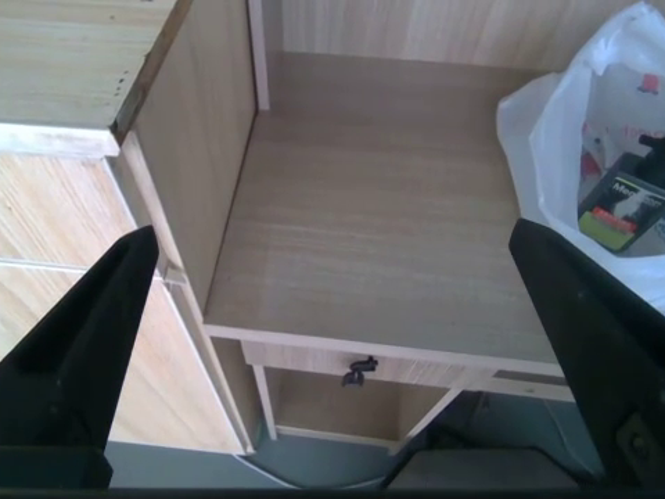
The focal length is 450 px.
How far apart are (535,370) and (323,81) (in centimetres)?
47.2

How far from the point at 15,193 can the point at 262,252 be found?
26.1 cm

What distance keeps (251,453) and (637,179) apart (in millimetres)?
896

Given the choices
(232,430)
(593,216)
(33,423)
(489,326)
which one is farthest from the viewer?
(232,430)

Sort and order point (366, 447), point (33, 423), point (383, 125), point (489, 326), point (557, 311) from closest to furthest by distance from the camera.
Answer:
point (33, 423) < point (557, 311) < point (489, 326) < point (383, 125) < point (366, 447)

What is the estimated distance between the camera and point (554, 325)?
11.4 cm

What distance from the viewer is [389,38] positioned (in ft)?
2.266

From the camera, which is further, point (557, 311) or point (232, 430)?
point (232, 430)

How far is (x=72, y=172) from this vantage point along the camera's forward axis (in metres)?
0.255

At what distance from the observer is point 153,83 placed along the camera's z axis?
0.272m

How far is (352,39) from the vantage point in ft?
2.279

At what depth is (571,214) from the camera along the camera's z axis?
49.0 cm

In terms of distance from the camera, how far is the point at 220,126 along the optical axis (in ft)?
1.477

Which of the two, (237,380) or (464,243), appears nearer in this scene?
(464,243)

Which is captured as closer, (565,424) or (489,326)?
(489,326)

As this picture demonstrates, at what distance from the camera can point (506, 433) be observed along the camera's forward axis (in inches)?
43.22

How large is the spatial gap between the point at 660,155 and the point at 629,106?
20.3 cm

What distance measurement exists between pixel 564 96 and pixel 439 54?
0.237m

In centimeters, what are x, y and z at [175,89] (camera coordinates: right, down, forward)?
(-10.9, -11.1, 31.2)

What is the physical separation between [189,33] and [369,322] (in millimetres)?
300

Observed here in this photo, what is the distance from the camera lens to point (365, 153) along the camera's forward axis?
0.600 meters

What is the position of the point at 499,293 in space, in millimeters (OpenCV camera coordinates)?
(171, 46, 496)

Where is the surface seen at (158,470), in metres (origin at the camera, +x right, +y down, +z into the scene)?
(-0.389, 0.495, 0.988)
